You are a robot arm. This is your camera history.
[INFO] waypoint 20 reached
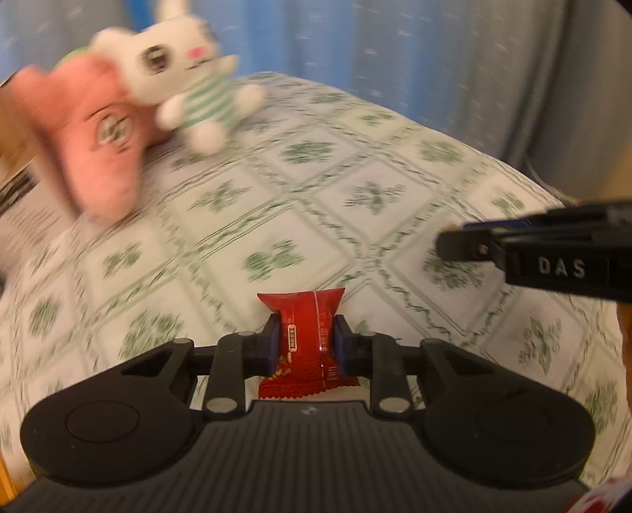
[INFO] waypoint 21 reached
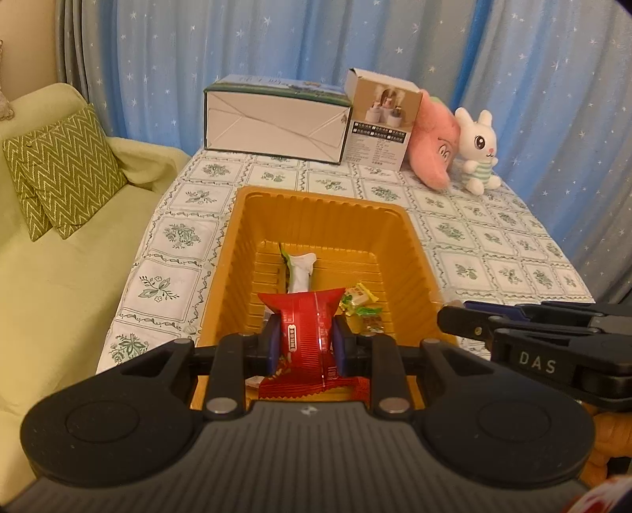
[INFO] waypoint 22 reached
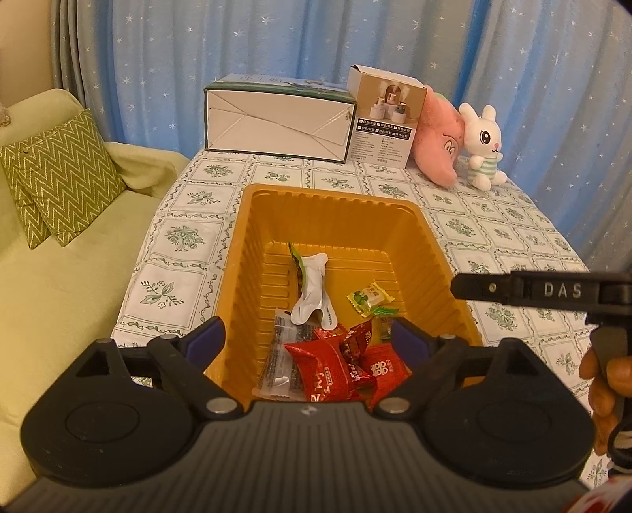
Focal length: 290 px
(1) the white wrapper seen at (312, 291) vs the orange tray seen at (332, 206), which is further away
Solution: orange tray
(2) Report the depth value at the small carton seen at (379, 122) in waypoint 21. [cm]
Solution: 52.3
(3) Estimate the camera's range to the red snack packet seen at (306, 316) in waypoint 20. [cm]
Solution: 14.2
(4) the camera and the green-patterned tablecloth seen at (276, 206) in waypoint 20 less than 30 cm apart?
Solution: Yes
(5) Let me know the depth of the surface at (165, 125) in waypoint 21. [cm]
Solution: 97.8
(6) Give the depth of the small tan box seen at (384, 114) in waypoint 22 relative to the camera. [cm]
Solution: 50.2
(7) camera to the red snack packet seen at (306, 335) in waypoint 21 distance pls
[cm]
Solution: 13.5
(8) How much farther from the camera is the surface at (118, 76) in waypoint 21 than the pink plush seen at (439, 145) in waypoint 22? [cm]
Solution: 30.5
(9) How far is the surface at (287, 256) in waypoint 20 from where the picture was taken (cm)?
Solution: 20.2
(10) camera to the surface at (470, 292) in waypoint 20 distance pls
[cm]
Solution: 17.7
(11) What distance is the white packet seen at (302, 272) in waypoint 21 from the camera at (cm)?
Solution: 31.6
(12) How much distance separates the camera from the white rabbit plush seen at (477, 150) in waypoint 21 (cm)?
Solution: 52.3
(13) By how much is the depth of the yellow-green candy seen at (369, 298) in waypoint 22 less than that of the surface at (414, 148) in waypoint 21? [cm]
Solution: 27.3
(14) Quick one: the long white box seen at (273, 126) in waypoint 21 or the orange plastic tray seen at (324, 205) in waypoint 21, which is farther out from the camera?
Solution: long white box
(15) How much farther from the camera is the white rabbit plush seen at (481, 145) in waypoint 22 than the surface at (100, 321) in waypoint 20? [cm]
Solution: 33.5
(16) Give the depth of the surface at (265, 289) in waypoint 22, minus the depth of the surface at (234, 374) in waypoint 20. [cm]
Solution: 23.0
